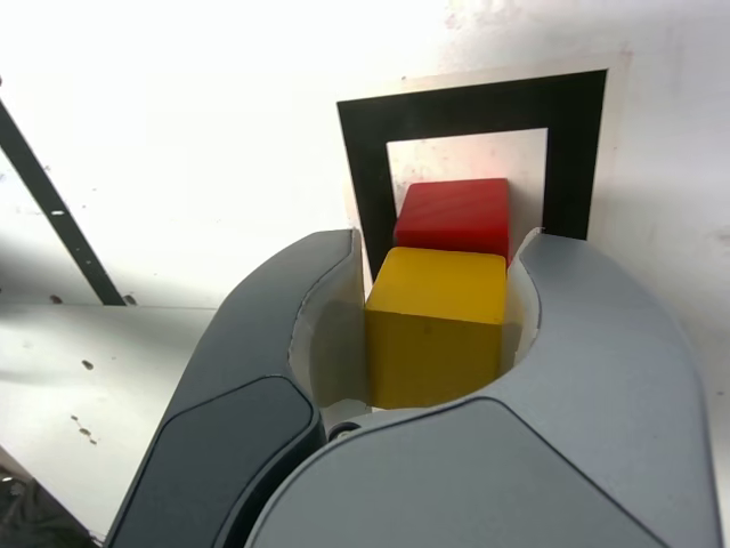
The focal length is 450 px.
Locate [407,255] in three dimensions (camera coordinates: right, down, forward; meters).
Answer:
(0.015, -0.006, 0.149)

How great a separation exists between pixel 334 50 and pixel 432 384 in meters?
0.12

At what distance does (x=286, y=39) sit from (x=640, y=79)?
0.12m

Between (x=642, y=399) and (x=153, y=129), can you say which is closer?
(x=642, y=399)

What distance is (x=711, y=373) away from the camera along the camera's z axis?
209 millimetres

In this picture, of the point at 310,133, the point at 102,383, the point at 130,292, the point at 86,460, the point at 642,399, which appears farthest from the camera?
the point at 86,460

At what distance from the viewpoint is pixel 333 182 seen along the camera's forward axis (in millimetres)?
198

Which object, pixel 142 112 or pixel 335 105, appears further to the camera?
pixel 142 112

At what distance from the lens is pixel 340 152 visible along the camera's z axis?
0.620 feet

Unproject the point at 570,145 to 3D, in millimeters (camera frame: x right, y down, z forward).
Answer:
(78, -48, 165)

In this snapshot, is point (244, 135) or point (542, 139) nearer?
point (542, 139)

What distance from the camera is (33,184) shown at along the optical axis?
9.62 inches

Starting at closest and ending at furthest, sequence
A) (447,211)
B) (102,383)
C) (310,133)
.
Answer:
(447,211)
(310,133)
(102,383)

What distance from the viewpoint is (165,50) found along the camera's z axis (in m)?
0.18

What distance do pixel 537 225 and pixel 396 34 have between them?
0.09 m

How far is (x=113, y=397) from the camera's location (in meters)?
0.36

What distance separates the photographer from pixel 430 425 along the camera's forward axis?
0.206ft

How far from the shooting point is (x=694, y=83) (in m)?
0.14

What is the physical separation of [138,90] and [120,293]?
0.14 m

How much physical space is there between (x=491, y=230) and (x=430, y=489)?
107 mm

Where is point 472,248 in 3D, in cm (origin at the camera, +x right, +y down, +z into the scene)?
(3.7, -0.9, 15.0)

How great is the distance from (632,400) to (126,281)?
280mm

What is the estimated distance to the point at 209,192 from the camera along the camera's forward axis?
8.58 inches
